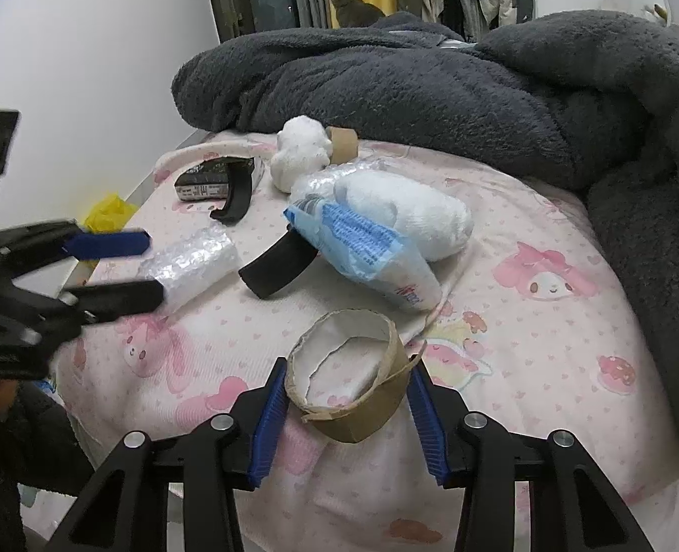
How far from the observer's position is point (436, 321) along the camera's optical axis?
0.15 m

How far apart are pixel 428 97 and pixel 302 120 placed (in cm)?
12.1

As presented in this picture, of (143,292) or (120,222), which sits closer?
(143,292)

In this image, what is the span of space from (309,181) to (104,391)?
0.628ft

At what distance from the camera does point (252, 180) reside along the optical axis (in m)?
0.23

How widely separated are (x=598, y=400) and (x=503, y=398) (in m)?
0.06

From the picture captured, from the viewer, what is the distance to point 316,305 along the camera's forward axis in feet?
0.51

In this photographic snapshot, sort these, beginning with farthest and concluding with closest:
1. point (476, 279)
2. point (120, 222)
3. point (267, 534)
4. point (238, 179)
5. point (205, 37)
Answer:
point (205, 37) > point (120, 222) > point (238, 179) > point (476, 279) > point (267, 534)

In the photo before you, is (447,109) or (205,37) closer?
(447,109)

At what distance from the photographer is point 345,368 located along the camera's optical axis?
0.424 ft

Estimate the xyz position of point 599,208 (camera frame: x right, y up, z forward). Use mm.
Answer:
(203, 55, 173)

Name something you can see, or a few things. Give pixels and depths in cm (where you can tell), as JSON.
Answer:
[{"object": "blue-and-white packet", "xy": [359, 256], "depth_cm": 11.0}, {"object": "empty cardboard tape roll", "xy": [349, 371], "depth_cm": 12.8}, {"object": "white roll", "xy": [419, 221], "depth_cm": 13.0}, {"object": "pink sheet", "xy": [550, 346], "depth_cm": 12.7}, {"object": "cat", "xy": [354, 3]}]

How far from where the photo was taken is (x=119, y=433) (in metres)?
0.13

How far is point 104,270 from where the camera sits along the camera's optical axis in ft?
0.72

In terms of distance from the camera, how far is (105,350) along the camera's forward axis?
0.520 feet

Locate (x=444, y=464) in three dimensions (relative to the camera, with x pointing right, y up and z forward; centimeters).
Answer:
(2.6, -4.6, 6.2)

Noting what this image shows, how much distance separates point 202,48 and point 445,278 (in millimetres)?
2375

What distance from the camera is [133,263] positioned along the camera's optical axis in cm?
20.7
